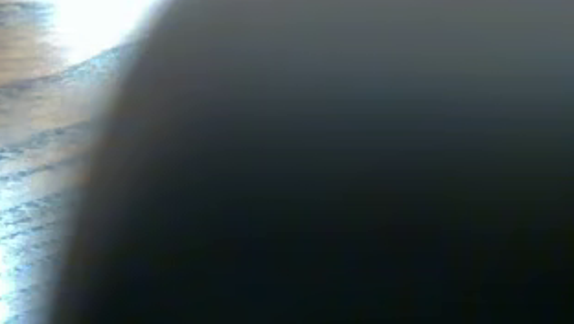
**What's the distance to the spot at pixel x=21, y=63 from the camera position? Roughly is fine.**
16 centimeters

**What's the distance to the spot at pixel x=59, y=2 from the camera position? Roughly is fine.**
16 centimeters

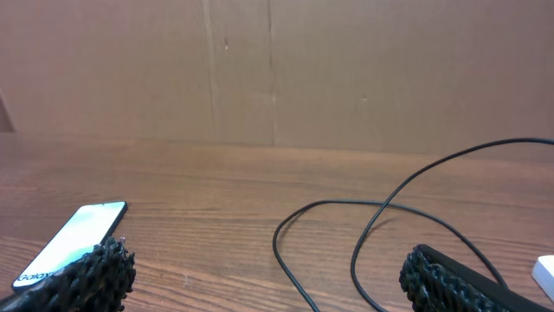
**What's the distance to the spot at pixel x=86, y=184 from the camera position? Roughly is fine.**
54 centimeters

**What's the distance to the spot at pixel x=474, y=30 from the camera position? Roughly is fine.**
48 centimeters

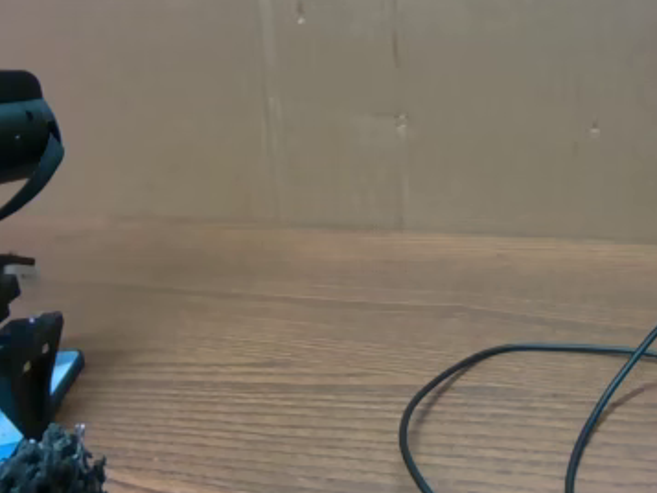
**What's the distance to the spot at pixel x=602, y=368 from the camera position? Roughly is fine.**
39 centimeters

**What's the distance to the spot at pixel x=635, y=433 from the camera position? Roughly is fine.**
34 centimeters

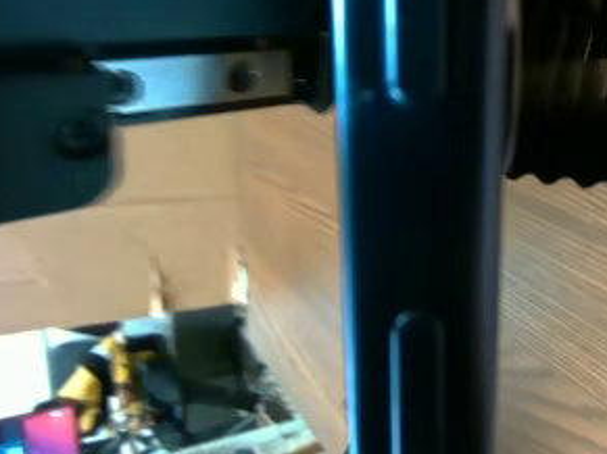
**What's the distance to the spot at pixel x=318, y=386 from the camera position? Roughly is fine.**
77 centimeters

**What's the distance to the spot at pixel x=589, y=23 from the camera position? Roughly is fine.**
8 centimeters

